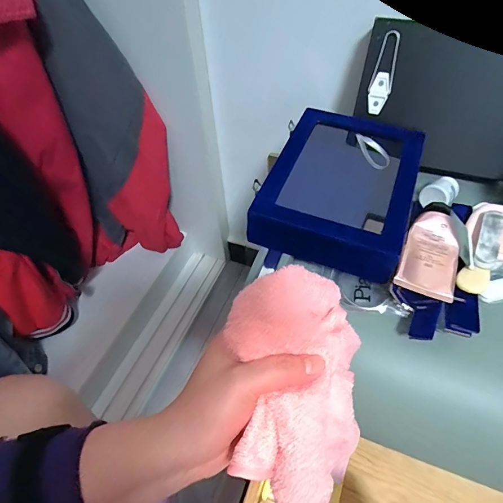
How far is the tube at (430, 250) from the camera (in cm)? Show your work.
Edge pixels: (426, 208), (426, 297)
True size ≈ 8.8 cm
Apparent size = 297 - 208 = 89 px
Focal length ≈ 370 px
Distance = focal length · true size / apparent size = 370 · 8.8 / 89 = 36.6 cm
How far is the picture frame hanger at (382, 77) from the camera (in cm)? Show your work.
Edge pixels: (398, 31), (370, 115)
True size ≈ 11.0 cm
Apparent size = √((398 - 370)² + (115 - 31)²) = 89 px
Distance = focal length · true size / apparent size = 370 · 11.0 / 89 = 45.7 cm
